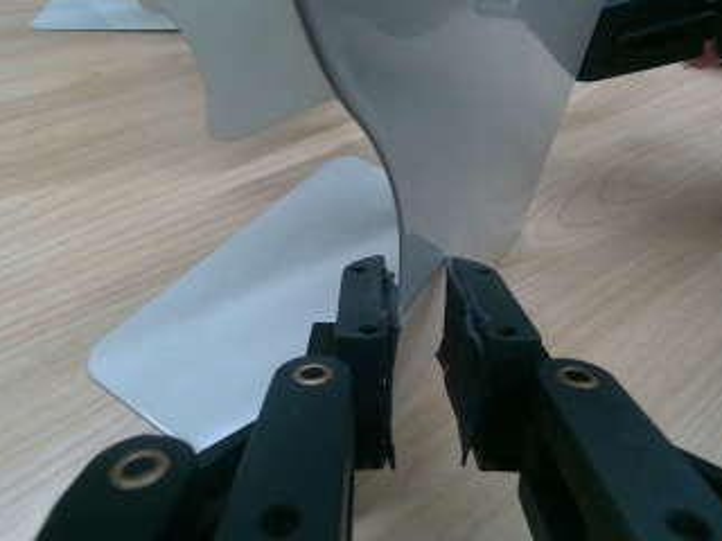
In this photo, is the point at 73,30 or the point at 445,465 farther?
the point at 73,30

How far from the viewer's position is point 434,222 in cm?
10.0

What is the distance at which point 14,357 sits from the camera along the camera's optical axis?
5.66 inches

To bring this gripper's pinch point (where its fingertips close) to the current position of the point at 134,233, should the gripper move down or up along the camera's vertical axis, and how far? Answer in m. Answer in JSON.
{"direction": "up", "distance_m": 0.021}

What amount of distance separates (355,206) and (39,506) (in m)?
0.14

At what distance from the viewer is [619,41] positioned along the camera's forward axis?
0.14 meters

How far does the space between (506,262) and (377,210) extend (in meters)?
0.05

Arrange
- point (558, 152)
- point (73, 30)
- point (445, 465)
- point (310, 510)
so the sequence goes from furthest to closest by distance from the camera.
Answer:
point (73, 30)
point (558, 152)
point (445, 465)
point (310, 510)

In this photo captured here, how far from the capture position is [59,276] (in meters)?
0.17

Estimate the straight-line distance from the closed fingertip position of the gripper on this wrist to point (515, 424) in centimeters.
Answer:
4.3

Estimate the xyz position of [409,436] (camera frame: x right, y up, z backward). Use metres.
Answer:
(0.013, -0.045, -0.133)

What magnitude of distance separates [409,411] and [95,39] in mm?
297

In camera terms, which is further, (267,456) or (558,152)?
(558,152)

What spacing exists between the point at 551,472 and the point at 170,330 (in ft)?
0.40

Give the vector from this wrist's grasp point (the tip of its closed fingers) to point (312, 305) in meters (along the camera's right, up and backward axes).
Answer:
(-0.027, -0.004, -0.049)

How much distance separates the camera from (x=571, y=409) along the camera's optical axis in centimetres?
6.3

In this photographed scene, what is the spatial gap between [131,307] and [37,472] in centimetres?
5.3

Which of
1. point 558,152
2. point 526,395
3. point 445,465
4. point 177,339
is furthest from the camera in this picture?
point 558,152

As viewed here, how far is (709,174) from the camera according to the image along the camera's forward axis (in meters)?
0.23

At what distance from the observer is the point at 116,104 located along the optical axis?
0.24 metres

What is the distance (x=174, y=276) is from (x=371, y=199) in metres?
0.08

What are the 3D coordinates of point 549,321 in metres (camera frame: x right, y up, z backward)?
(0.063, -0.017, -0.163)

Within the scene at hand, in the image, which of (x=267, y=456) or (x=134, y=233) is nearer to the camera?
(x=267, y=456)

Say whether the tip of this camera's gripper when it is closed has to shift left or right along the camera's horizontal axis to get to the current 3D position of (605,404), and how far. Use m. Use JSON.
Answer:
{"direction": "right", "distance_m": 0.021}

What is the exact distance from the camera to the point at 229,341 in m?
0.15

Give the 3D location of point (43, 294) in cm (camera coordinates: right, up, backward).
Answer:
(-10.3, -0.8, -16.0)

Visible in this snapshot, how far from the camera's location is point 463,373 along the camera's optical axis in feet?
0.27
